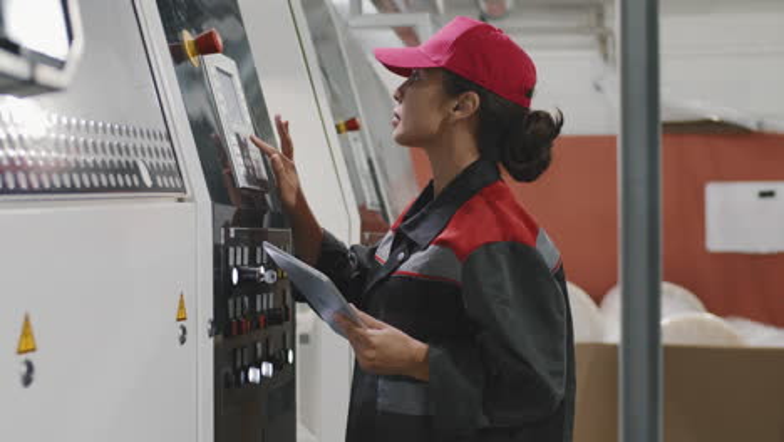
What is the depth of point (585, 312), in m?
5.59
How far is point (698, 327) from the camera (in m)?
4.21
